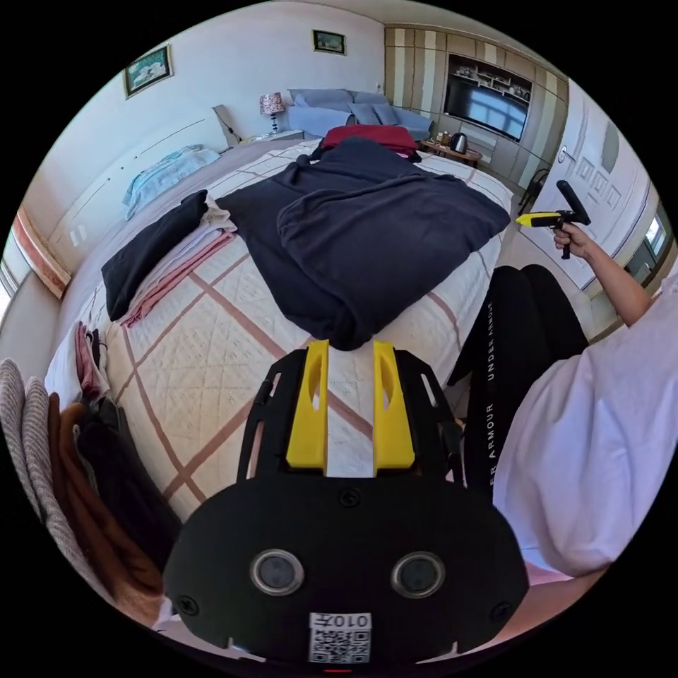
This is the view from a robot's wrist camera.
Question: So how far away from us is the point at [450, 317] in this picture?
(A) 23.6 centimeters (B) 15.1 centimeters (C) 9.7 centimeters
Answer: (A)

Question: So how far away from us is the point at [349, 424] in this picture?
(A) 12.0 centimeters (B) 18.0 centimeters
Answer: (B)

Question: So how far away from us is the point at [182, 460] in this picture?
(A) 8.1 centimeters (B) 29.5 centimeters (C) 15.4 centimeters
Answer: (C)

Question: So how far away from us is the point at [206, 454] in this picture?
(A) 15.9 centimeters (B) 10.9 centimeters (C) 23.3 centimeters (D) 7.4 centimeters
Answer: (A)

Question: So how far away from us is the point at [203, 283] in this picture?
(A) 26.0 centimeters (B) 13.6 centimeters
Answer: (A)

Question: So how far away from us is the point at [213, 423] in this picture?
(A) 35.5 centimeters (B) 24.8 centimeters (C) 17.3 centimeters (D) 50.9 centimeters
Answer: (C)

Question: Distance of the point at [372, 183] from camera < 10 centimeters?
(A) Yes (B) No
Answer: (B)

